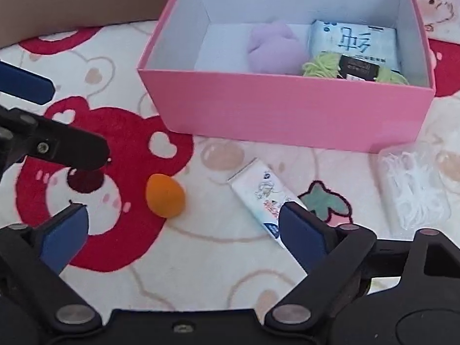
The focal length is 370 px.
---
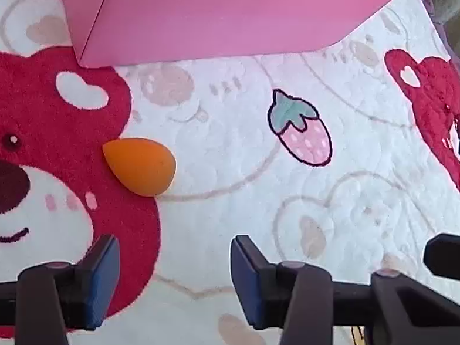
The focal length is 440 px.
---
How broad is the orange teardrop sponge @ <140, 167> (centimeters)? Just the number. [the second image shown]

4.8

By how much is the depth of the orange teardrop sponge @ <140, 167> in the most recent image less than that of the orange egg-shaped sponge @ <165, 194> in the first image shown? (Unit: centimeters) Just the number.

6.0

